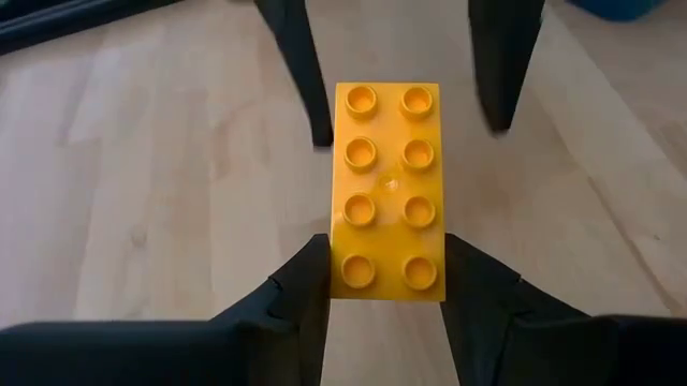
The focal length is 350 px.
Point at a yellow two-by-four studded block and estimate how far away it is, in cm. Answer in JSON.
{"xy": [386, 193], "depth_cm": 9.7}
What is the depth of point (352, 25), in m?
0.294
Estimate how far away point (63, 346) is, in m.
0.035
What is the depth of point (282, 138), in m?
0.253
